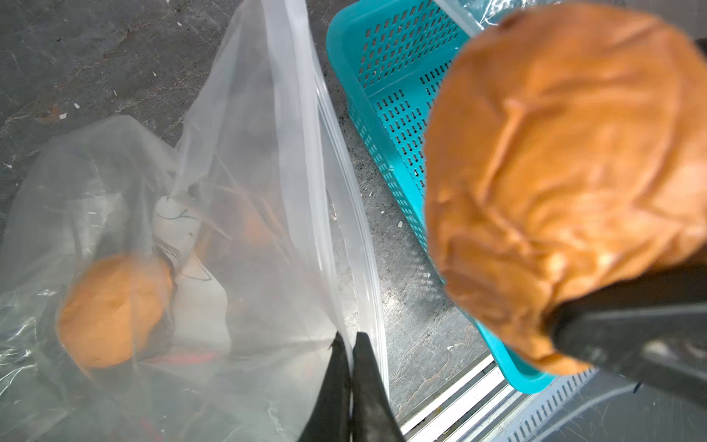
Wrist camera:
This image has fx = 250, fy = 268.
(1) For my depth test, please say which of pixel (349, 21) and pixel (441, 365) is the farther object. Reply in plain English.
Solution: My answer is pixel (441, 365).
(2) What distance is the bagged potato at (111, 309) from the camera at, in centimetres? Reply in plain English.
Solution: About 21.8 cm from the camera.
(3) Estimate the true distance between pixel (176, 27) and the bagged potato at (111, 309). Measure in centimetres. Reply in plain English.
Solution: That's roughly 26.9 cm.
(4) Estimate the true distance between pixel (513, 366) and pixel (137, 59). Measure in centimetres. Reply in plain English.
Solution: 45.3 cm or so.
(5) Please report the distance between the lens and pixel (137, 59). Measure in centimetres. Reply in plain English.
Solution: Its depth is about 25.1 cm.
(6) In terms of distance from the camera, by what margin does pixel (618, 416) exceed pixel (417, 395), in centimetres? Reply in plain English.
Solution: Close to 7.6 cm.
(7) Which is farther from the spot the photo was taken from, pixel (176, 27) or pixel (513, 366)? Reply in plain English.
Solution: I'd go with pixel (176, 27).
